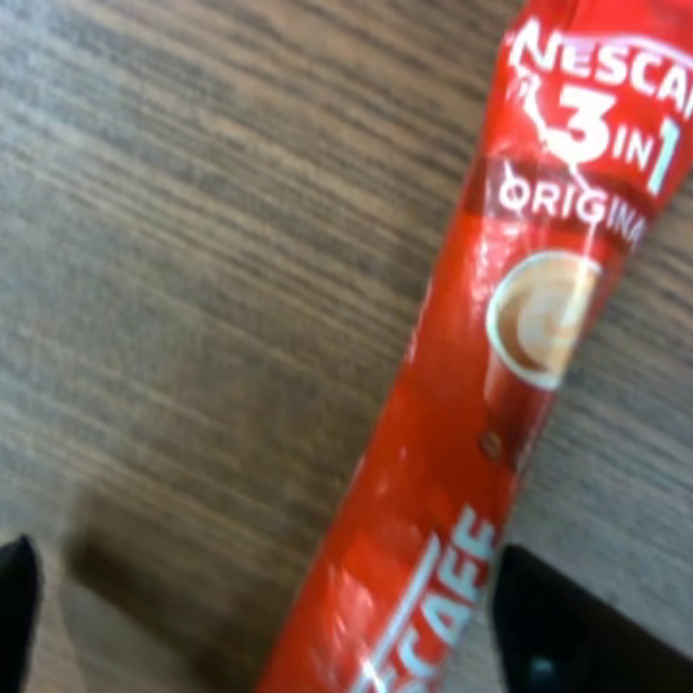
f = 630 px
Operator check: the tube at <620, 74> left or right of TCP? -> right
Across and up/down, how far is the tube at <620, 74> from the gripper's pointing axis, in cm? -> right by 4.3 cm, up by 7.0 cm
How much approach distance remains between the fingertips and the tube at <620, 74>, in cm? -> 1.1 cm
